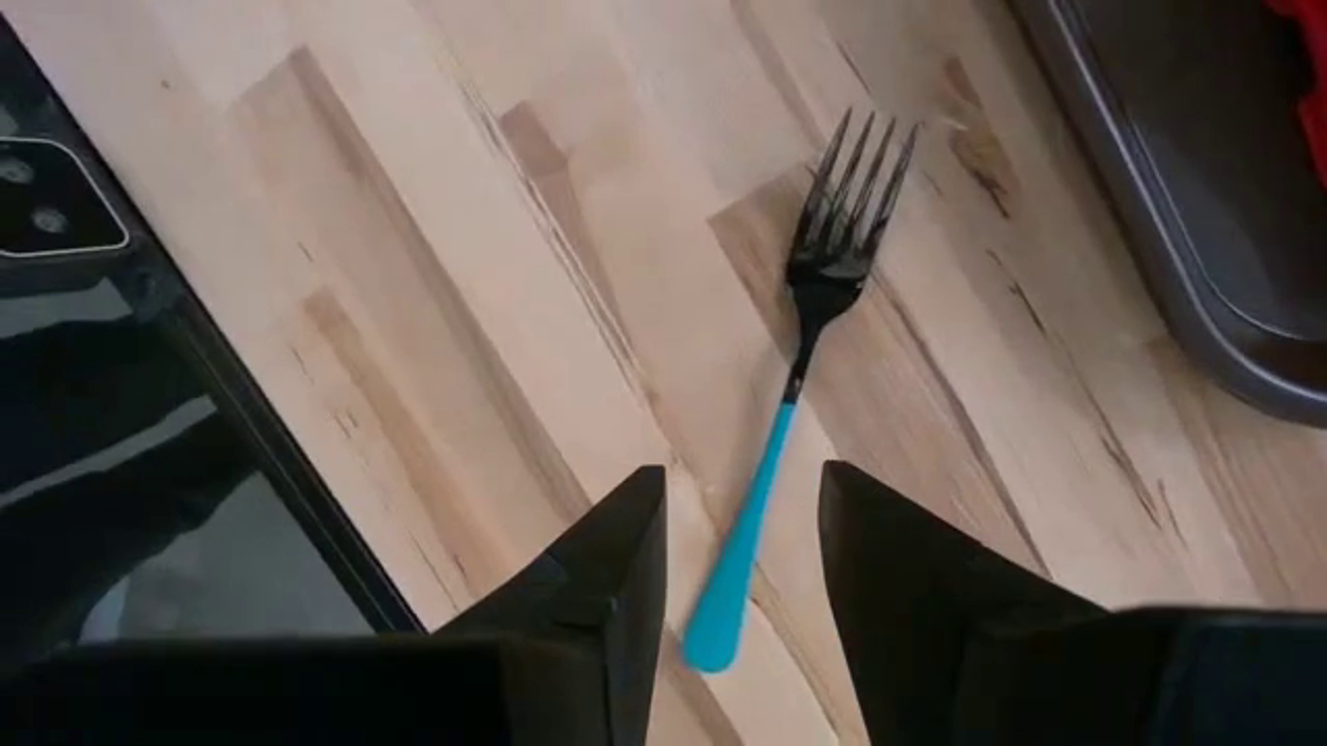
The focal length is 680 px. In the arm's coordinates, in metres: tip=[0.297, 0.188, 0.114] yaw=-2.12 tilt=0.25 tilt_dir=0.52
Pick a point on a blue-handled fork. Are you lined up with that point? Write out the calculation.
Blue-handled fork: at (799, 394)
Spot straight below the gripper: (791, 342)
Offset right in the picture: about 0.004 m
Offset up in the picture: about -0.018 m
Picture right, in the arm's axes = (cos(yaw), sin(yaw)) = (cos(-2.12), sin(-2.12)) = (-0.522, -0.853)
Picture up, in the arm's axes = (-sin(yaw), cos(yaw)) = (0.853, -0.522)
Move = offset right * picture right + offset up * picture up = 0.004 * (-0.522, -0.853) + (-0.018) * (0.853, -0.522) = (-0.017, 0.006) m
Goal = tip + move = (0.297, 0.188) + (-0.017, 0.006) = (0.280, 0.194) m
Length of the move = sqrt((-0.017)^2 + 0.006^2) = 0.018 m
Lined up (within 0.02 m)? 0.018 < 0.02, so yes
